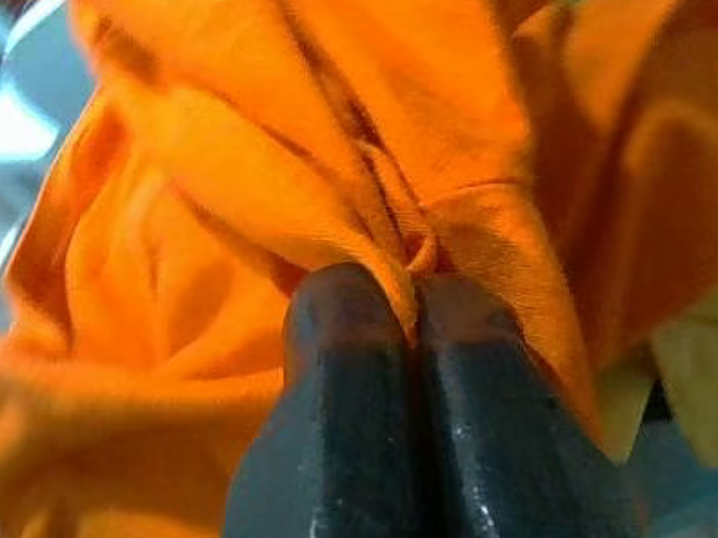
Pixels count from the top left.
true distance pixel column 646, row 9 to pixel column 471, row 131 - 7.5 centimeters
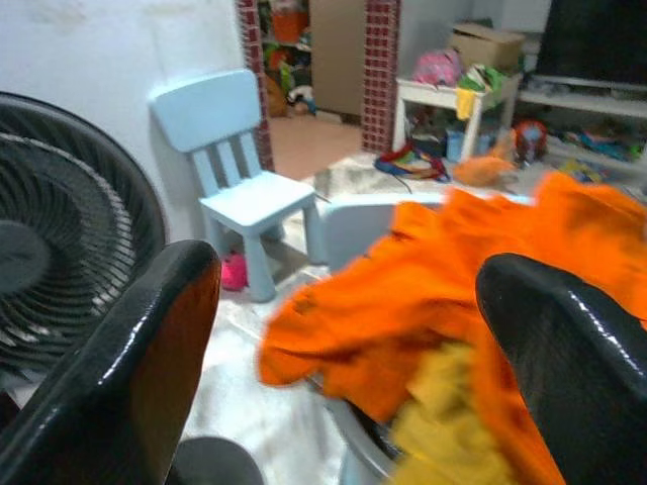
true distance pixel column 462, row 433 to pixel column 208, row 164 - 125.5 centimeters
